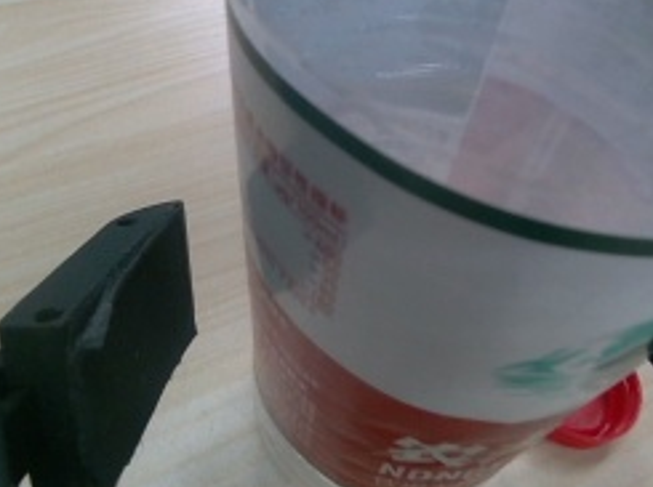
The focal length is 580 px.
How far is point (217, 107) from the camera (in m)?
0.22
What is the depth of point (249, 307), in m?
0.17
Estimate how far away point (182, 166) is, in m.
0.20
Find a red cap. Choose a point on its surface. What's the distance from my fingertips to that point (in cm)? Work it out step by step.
Where the fingertips would meet: pixel (404, 230), depth: about 11.2 cm
Red cap: pixel (601, 421), depth: about 15.4 cm
Ahead = object depth - fingertip depth = 15.4 - 11.2 = 4.2 cm
Right of the fingertips: about 5.7 cm
Down from the fingertips: about 5.4 cm
Total distance = sqrt(ahead^2 + right^2 + down^2) = sqrt(4.2^2 + 5.7^2 + 5.4^2) = 8.9 cm
